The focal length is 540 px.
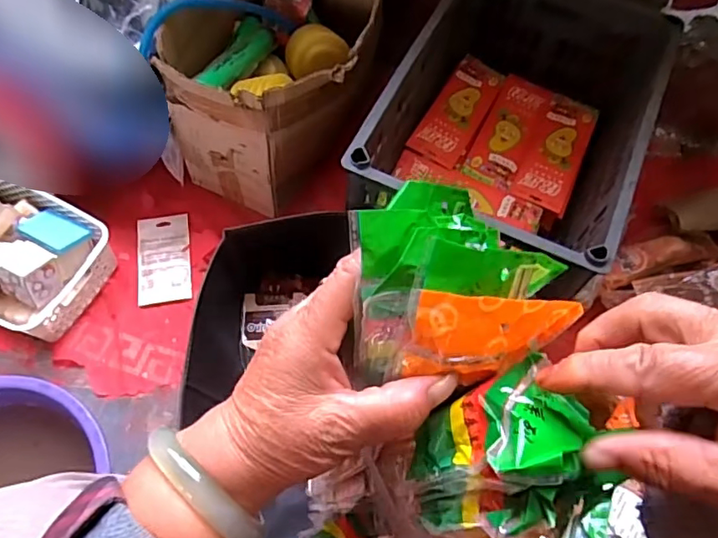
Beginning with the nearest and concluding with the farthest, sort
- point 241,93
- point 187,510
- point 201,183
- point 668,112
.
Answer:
point 187,510
point 241,93
point 201,183
point 668,112

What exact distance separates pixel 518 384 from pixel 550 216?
716mm

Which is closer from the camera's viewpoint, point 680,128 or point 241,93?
point 241,93

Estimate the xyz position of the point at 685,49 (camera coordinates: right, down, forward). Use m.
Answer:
(0.575, -0.386, 0.953)

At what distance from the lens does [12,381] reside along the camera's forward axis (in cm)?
66.5

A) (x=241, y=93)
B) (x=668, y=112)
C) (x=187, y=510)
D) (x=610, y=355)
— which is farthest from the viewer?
(x=668, y=112)

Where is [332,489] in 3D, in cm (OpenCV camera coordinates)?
(-1.6, 12.9, 31.6)

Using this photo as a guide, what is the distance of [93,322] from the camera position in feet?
2.728

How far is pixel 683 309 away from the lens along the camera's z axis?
21.8 centimetres

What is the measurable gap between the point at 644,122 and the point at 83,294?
2.768 feet

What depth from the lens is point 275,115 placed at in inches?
28.99

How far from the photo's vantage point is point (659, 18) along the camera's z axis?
33.10 inches

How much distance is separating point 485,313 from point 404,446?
0.275 feet

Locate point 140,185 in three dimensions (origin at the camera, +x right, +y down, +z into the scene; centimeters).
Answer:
(-36.9, -14.1, 91.6)

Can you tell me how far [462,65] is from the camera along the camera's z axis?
1001 millimetres

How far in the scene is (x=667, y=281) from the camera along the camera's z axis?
0.834 metres

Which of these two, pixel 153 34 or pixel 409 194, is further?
pixel 153 34

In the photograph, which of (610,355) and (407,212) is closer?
(610,355)

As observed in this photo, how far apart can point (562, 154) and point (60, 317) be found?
33.43 inches

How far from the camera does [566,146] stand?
94.7 centimetres

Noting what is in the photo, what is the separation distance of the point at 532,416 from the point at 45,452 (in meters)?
0.739

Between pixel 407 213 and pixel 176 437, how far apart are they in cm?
15.1

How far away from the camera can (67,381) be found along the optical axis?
2.598 ft
